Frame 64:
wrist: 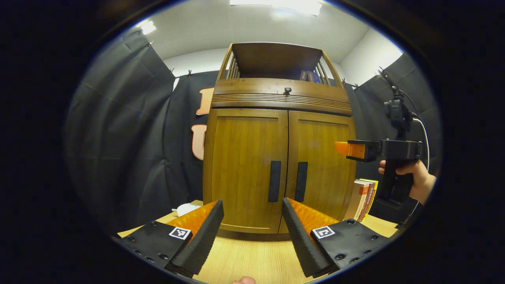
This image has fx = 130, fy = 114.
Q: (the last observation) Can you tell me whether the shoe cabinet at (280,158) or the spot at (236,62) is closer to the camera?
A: The shoe cabinet at (280,158)
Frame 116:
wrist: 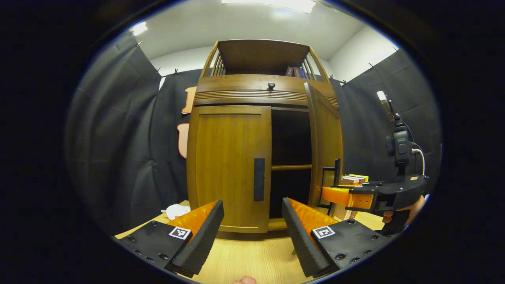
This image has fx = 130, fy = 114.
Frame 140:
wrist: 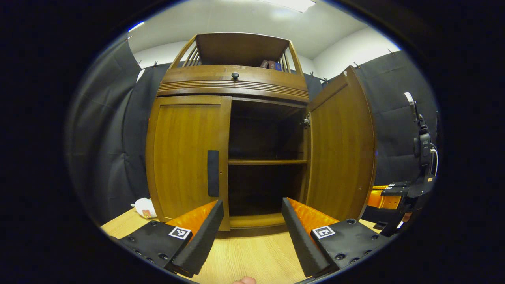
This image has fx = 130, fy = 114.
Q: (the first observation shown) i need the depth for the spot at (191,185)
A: 36.8in
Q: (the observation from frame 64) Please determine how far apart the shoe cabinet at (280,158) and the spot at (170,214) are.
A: 26.3in
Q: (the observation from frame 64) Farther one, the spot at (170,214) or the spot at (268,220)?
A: The spot at (170,214)
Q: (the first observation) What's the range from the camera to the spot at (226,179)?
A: 16.4in
